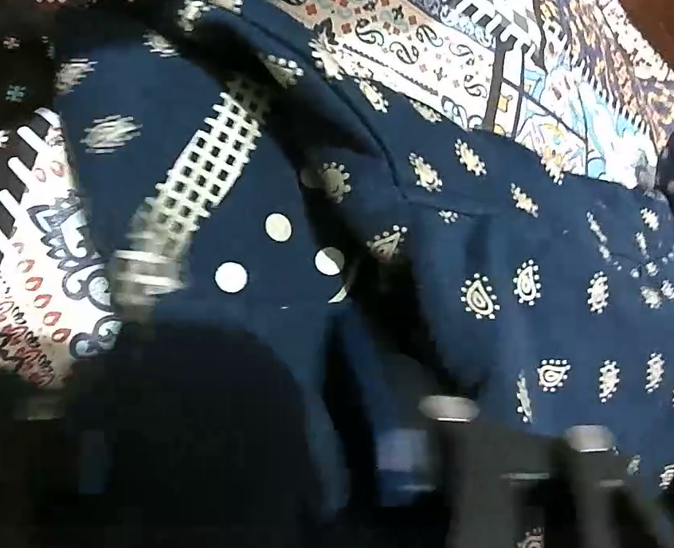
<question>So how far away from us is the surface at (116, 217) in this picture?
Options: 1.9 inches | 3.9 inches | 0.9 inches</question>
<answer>3.9 inches</answer>
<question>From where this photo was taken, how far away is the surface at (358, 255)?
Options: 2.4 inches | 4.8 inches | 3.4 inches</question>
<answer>4.8 inches</answer>
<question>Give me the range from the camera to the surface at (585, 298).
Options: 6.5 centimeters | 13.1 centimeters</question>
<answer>13.1 centimeters</answer>
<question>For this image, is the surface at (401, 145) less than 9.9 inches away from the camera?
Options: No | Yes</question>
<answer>Yes</answer>
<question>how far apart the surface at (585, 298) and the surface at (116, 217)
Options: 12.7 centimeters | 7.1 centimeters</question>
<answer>12.7 centimeters</answer>
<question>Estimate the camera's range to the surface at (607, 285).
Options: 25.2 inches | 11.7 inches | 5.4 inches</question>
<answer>5.4 inches</answer>
